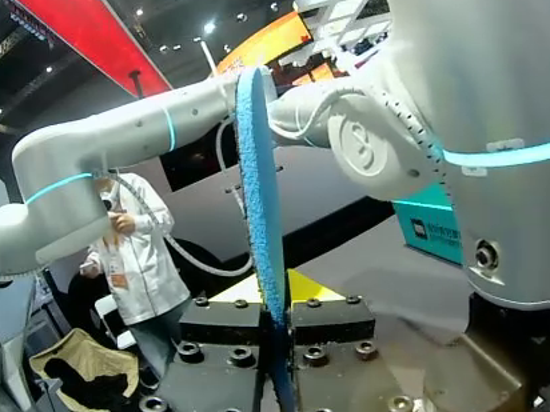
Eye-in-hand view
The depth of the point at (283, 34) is 6.1 m.
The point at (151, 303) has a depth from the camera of 1.2 m.
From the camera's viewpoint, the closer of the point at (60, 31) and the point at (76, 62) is the point at (60, 31).
